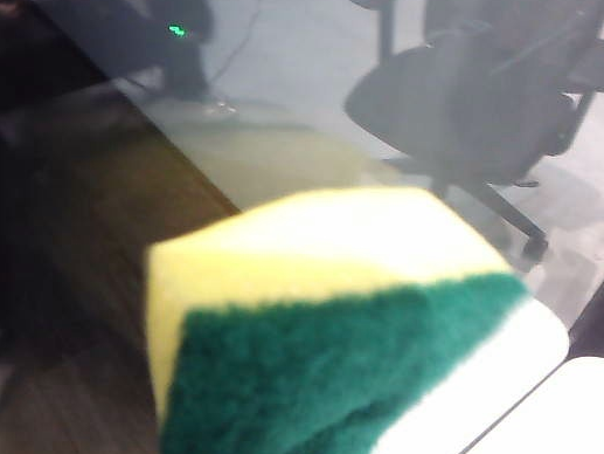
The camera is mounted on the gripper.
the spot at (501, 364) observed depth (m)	0.498
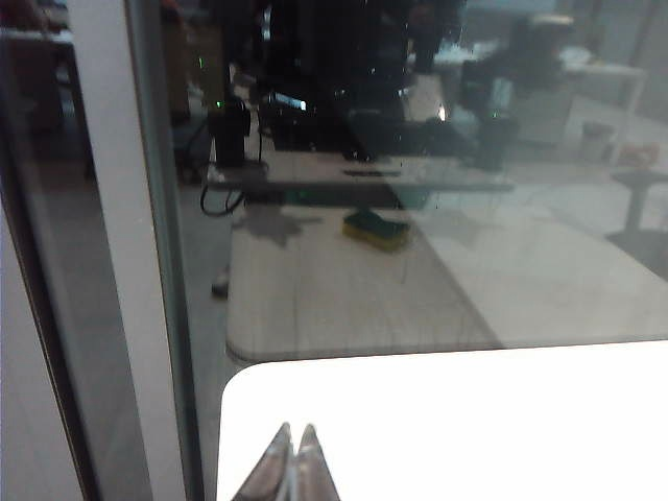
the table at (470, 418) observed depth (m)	0.483
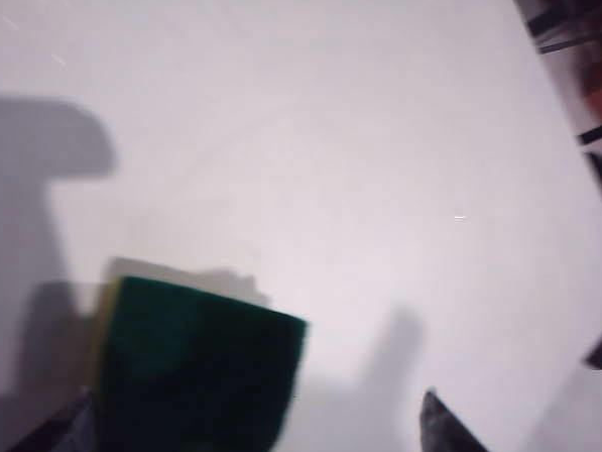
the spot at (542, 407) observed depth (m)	0.299
